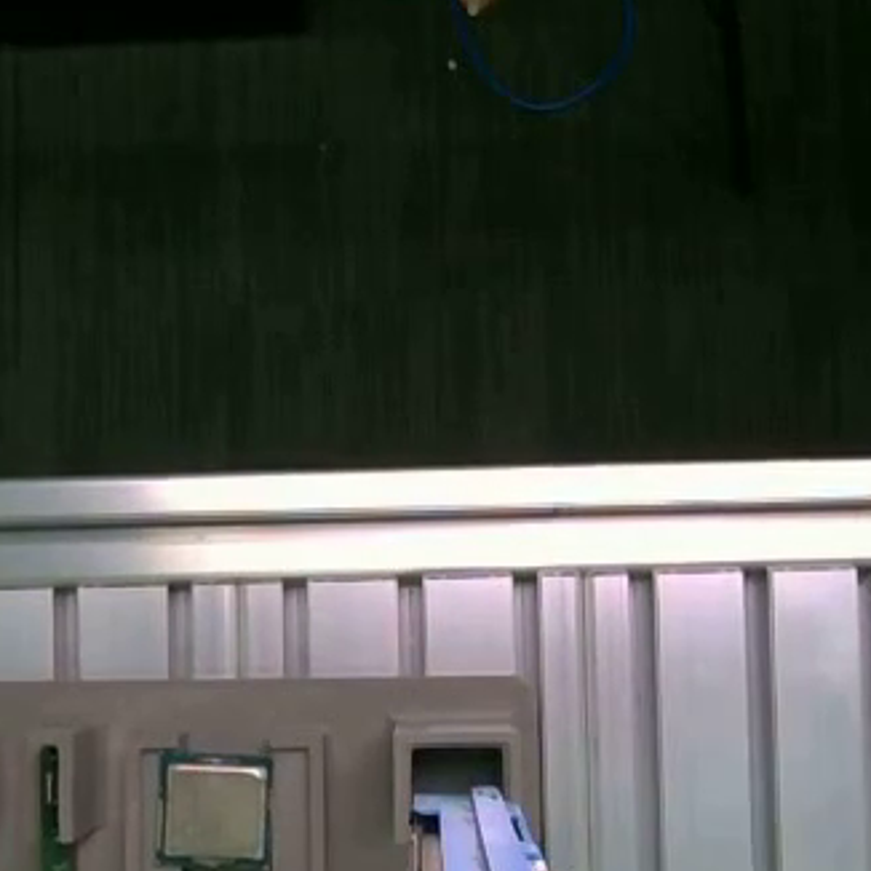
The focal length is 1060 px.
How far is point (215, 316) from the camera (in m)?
1.187
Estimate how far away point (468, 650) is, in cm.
36.1
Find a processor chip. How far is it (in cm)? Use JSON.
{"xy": [215, 826], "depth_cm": 34.0}
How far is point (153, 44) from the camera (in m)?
1.196
